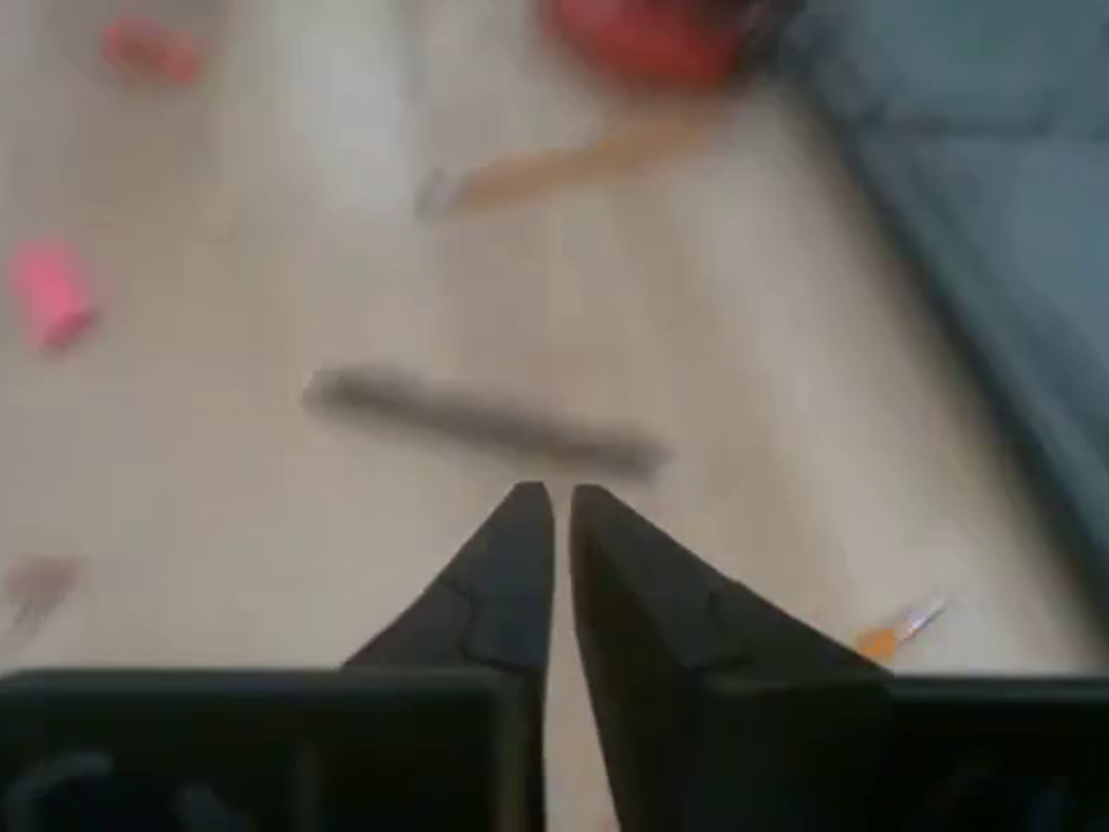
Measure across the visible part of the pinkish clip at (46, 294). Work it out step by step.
Real size ≈ 2.5 cm
Opposite edges: (21, 304), (83, 280)
Apparent size = √((83 − 21)² + (304 − 280)²) = 66 px
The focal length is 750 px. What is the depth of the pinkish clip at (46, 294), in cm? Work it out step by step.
Depth = focal length × real size / apparent size = 750 × 2.5 / 66 = 28.4 cm
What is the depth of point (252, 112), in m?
0.38
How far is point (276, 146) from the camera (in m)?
0.37
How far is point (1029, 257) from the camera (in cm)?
181.7
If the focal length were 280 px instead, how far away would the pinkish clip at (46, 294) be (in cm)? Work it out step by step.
Depth = focal length × real size / apparent size = 280 × 2.5 / 66 = 10.6 cm
